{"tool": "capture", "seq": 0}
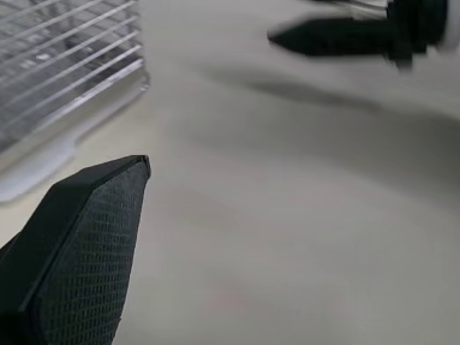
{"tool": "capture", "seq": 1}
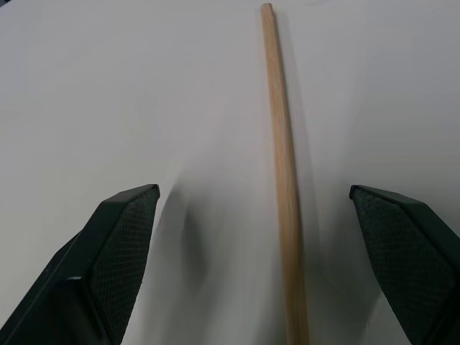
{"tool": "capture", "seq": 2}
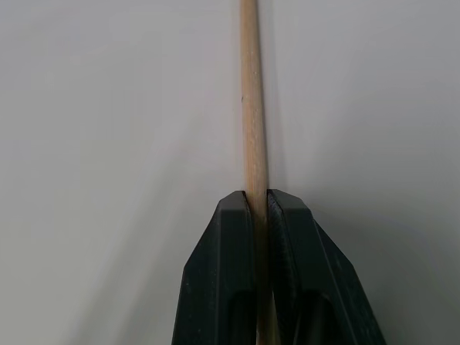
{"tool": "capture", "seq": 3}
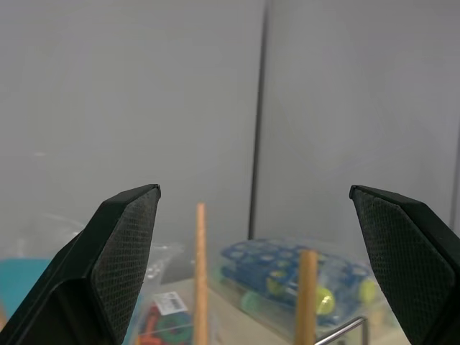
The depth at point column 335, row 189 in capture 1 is 0.103 m.
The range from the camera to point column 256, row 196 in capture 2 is 0.096 m.
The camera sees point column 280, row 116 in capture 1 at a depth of 0.120 m.
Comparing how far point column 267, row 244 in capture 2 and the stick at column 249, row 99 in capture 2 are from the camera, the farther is the stick at column 249, row 99 in capture 2.
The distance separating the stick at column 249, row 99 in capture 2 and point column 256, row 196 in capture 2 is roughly 0.040 m.
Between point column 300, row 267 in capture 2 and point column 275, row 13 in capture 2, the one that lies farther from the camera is point column 275, row 13 in capture 2.
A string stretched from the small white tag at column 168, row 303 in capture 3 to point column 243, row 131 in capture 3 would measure 0.531 m.
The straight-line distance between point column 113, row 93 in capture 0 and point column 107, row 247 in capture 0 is 0.247 m.
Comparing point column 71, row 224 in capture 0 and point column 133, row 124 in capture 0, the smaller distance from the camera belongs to point column 71, row 224 in capture 0.
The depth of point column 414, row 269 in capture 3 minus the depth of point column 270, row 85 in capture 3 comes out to -0.757 m.
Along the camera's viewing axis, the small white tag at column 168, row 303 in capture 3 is 0.401 m out.
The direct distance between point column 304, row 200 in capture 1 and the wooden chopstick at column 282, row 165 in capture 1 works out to 0.016 m.
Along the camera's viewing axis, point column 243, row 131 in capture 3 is 0.818 m out.
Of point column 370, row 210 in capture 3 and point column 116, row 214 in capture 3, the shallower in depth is point column 116, row 214 in capture 3.
